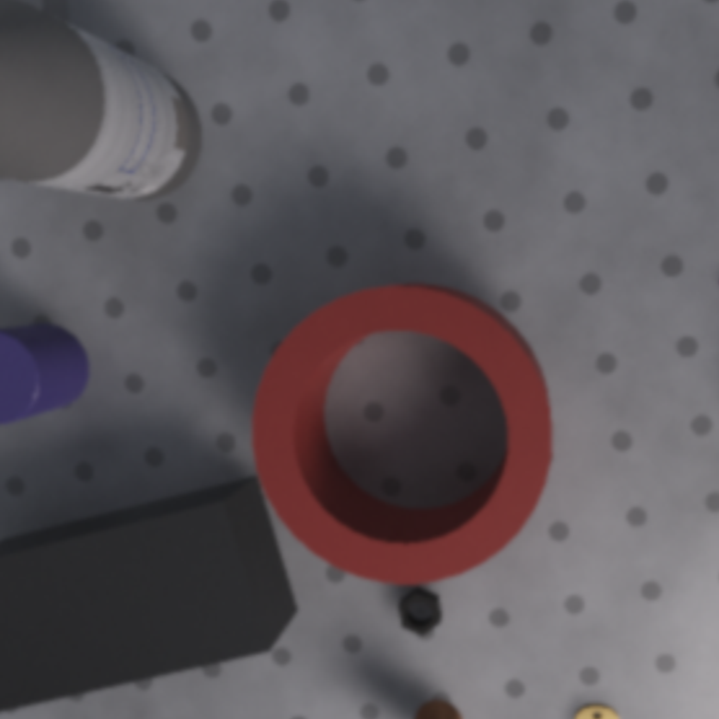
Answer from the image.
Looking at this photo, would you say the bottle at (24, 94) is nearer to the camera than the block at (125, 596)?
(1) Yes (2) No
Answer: (1)
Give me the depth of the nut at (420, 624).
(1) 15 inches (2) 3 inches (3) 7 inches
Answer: (1)
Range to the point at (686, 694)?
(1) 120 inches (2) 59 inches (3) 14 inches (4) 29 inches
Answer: (3)
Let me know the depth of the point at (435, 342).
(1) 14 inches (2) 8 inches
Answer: (1)
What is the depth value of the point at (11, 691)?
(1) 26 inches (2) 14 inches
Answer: (2)
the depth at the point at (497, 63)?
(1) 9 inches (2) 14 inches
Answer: (2)
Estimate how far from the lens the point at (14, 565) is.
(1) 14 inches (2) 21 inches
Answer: (1)
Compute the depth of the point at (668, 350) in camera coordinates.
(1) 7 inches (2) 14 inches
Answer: (2)
